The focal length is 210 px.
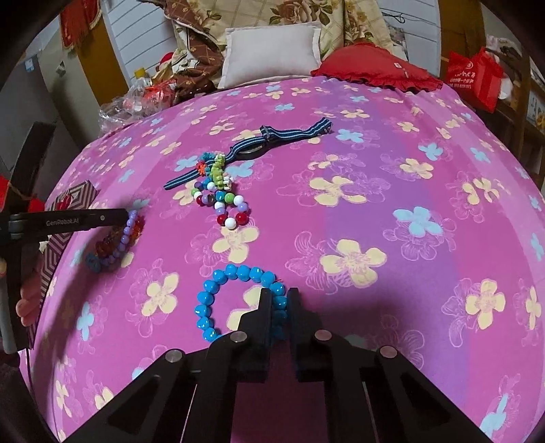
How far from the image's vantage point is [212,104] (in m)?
0.43

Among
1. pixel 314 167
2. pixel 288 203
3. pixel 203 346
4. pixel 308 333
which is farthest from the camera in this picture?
pixel 314 167

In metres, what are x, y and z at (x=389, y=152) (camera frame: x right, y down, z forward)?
(0.136, -0.105, 0.204)

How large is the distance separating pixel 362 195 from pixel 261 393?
6.70 inches

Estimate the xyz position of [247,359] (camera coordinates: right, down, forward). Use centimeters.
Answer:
(-1.0, 4.4, 7.0)

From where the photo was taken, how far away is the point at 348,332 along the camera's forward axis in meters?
0.11

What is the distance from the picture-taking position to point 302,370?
0.07 metres

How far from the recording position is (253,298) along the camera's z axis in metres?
0.14

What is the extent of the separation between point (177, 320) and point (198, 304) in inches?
0.81

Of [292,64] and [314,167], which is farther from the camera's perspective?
[292,64]

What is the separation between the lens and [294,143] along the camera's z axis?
0.778 feet

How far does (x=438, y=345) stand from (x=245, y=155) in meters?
0.25

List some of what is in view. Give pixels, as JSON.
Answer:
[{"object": "white pillow", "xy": [273, 48]}, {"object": "red bag", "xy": [473, 78]}, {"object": "blue bead bracelet", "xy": [218, 283]}, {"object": "red cushion", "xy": [378, 68]}]

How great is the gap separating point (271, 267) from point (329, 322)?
0.05 metres

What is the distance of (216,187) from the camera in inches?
7.59

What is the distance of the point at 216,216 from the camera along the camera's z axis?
185mm

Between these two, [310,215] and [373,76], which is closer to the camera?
[310,215]

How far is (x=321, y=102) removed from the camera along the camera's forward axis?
322mm
